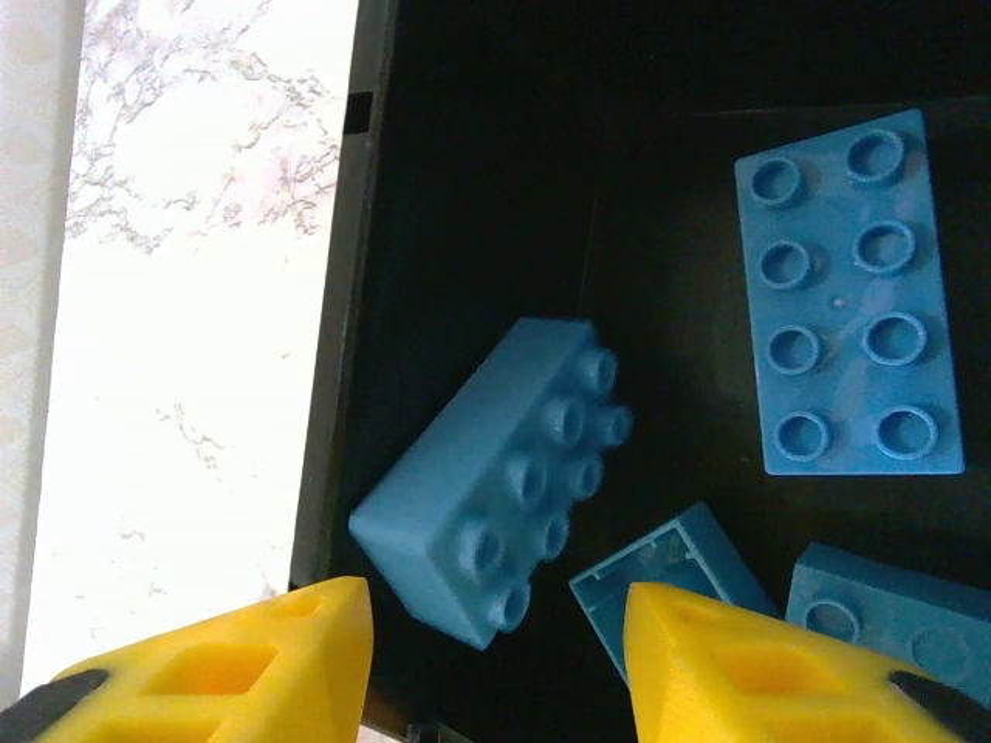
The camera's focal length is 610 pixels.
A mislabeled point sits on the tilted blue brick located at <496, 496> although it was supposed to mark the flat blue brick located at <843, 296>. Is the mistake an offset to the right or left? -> left
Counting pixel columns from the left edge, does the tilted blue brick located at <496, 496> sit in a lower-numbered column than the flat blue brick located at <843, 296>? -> yes
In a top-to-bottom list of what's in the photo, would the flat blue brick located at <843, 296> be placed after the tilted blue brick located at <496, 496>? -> no
